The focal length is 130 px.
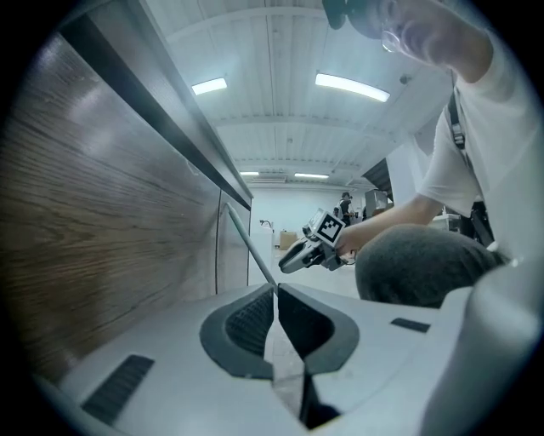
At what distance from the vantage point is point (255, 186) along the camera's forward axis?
5095mm

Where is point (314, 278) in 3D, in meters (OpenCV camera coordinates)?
(0.531, 0.795, 1.584)

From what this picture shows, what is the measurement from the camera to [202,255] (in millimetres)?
237

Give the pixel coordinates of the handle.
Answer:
(251, 247)

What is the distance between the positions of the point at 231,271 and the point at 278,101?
2.813m

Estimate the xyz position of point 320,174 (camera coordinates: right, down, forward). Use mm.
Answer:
(1568, -1483, 4139)

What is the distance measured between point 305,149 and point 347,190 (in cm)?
278.2

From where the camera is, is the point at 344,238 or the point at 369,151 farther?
the point at 369,151

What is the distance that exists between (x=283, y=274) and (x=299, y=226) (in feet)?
11.081

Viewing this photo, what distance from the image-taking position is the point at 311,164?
12.756 ft

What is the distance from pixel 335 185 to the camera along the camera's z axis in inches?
192.86

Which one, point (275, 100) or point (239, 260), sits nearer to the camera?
point (239, 260)

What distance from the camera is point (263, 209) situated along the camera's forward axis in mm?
5052

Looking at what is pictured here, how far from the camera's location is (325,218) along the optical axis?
0.286 m

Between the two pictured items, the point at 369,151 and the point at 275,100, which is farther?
the point at 369,151

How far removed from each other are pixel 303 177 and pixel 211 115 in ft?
11.778

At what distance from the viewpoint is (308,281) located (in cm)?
146.2

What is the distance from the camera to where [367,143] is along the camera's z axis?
8.728 feet
